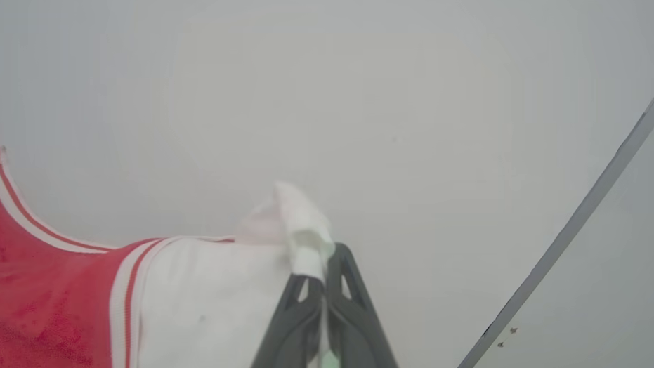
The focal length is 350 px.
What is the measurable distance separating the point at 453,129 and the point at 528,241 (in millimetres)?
174

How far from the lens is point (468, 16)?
1.168ft

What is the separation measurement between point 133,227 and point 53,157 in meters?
0.14

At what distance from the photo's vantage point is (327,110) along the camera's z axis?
39.6 cm

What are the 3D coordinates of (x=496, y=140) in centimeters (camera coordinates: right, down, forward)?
(19.1, -4.8, 39.5)

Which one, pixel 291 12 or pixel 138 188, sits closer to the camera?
pixel 291 12

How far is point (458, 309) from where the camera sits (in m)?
0.48

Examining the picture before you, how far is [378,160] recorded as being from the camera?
1.355ft

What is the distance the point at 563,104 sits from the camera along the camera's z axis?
373mm

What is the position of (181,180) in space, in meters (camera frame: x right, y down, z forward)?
(-0.185, -0.005, 0.439)

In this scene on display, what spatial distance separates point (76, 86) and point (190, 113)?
0.463 ft

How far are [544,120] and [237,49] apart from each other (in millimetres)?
343

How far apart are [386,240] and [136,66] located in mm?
365

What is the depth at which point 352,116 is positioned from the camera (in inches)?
15.62

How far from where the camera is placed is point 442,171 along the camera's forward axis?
1.351 ft

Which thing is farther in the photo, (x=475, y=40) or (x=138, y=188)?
(x=138, y=188)

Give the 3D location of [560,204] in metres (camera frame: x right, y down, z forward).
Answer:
(0.273, 0.024, 0.409)

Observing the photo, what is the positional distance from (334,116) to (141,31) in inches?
9.16

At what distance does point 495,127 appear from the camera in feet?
1.28

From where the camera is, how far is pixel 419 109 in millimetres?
389
